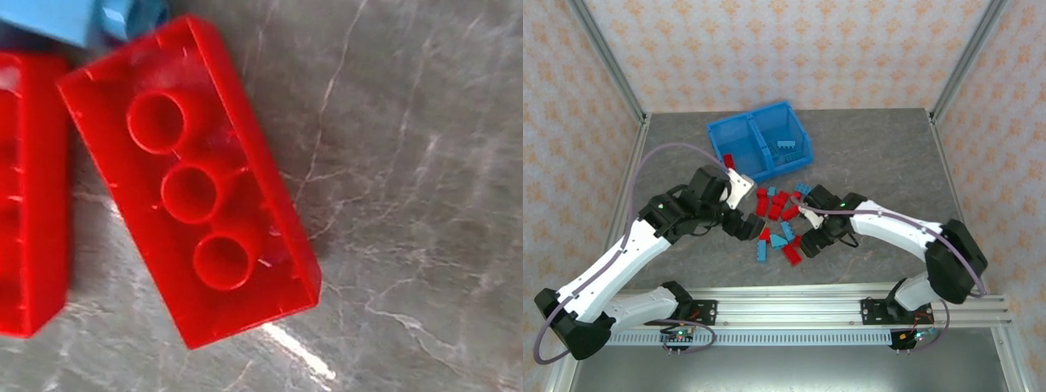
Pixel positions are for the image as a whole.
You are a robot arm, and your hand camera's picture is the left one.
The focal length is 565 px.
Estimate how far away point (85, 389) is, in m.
0.158
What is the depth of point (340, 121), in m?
0.131
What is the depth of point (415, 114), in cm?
12.9
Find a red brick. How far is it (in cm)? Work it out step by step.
Location: (190, 199)
Endpoints: (131, 45), (263, 324)
Size in the image = sqrt((263 - 131)^2 + (324 - 45)^2) = 309 px
True size ≈ 6.3 cm
Distance = focal length * true size / size in the image = 565 * 6.3 / 309 = 11.5 cm
